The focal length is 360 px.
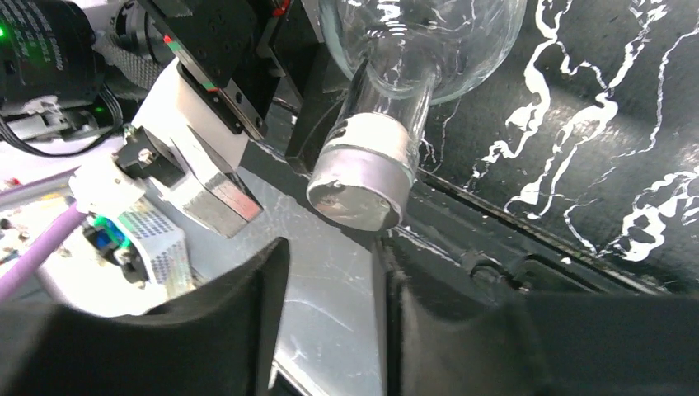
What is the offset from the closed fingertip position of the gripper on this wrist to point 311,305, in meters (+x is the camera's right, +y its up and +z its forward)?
(-0.055, -0.150, 0.427)

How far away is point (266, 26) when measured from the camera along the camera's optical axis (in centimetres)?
21.1

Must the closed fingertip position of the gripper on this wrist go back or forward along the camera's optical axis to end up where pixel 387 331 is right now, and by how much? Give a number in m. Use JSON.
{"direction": "back", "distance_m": 0.064}

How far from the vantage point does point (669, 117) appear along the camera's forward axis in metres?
0.216

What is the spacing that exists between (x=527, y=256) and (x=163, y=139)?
0.960 ft

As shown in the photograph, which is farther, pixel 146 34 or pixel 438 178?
pixel 438 178

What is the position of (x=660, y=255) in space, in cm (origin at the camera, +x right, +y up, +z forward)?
(21.7, -3.7, 24.6)

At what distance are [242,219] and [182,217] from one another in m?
0.684

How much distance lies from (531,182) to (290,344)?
1.842 feet

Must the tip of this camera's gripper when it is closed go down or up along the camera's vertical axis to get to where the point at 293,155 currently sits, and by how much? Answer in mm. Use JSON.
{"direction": "up", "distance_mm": 45}

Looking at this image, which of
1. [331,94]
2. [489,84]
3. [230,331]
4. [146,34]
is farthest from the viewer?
[489,84]

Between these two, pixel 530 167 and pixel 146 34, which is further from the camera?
pixel 530 167

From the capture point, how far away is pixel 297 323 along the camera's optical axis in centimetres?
63.5

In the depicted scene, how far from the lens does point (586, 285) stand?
0.284 meters

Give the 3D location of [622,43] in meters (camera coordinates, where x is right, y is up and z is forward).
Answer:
(0.167, 0.097, 0.217)

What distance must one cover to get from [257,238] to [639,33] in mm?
538

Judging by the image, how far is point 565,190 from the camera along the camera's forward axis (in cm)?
26.9

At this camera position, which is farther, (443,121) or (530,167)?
(443,121)

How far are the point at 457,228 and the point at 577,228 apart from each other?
10.0cm

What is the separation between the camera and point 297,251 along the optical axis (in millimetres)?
540

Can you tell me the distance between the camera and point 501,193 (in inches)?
11.90

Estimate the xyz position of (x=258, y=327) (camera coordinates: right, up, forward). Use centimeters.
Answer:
(-2.4, -3.3, 9.3)

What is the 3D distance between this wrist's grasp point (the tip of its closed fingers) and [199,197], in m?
0.058

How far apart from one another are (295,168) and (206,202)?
0.079 meters

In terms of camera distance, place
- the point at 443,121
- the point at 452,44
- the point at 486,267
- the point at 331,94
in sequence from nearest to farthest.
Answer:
the point at 452,44
the point at 331,94
the point at 443,121
the point at 486,267

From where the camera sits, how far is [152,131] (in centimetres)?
15.2

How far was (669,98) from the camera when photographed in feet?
0.700
